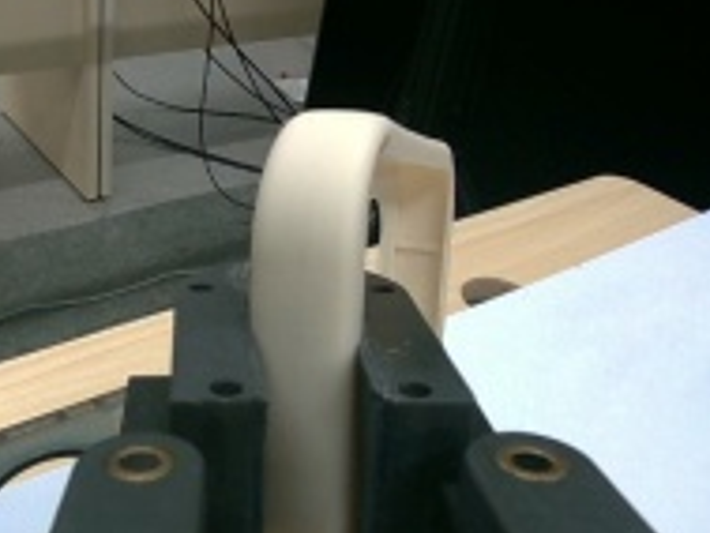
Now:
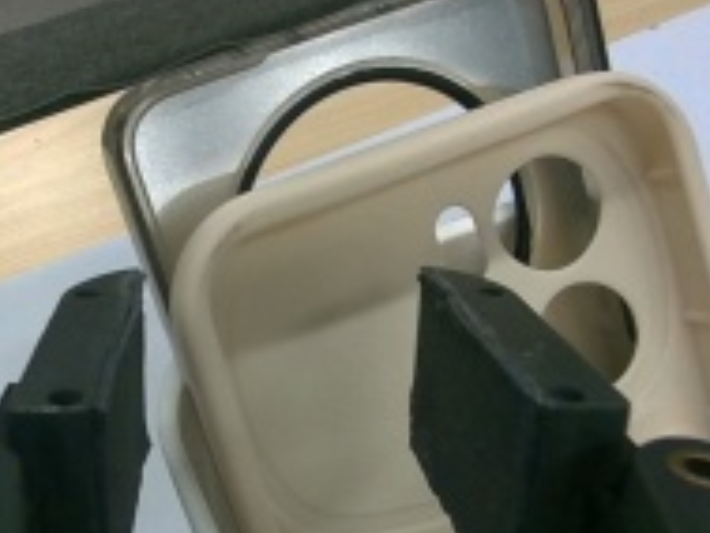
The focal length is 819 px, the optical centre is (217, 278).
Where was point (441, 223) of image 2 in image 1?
out of view
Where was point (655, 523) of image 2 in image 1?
on the gripper
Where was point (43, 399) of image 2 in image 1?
on the gripper
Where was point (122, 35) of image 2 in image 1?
out of view
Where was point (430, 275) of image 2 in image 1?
out of view
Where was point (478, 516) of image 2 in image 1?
on the gripper
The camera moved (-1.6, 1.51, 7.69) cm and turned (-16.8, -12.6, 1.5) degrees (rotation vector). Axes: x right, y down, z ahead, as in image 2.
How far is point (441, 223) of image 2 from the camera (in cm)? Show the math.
Match in image 1: out of view, so can't triangulate
Estimated depth ≈ 12.5 cm
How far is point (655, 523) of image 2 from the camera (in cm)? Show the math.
Match in image 1: it moves with the camera, so can't triangulate
Estimated depth ≈ 6.1 cm
